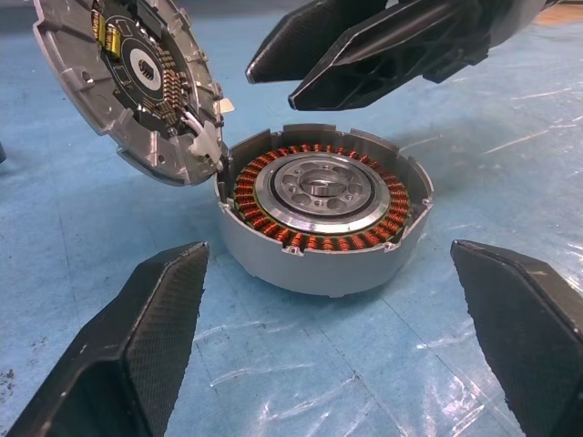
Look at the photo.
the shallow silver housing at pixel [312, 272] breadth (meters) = 0.09
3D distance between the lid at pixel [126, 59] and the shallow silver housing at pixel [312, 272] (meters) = 0.10
